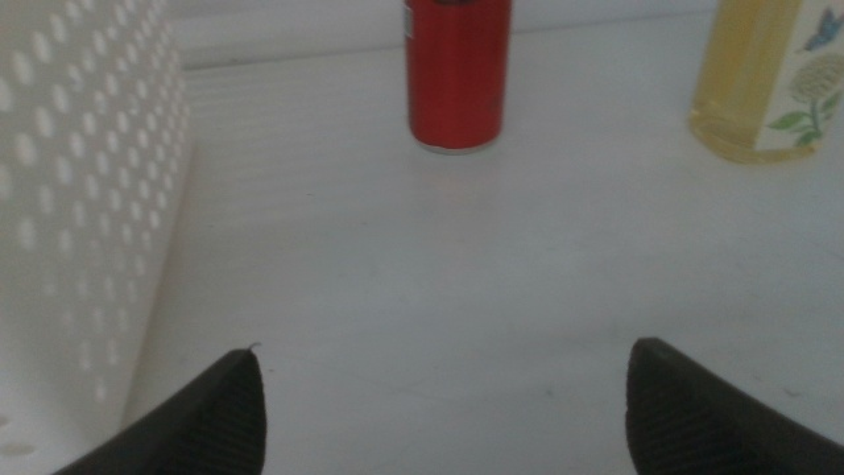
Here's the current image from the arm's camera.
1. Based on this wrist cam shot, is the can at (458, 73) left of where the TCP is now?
No.
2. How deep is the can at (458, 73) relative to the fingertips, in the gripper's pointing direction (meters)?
It's 0.219 m.
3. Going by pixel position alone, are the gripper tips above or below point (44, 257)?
The gripper tips appear below point (44, 257) in the picture.
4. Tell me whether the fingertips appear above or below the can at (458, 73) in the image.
In the image, the fingertips are below the can at (458, 73).
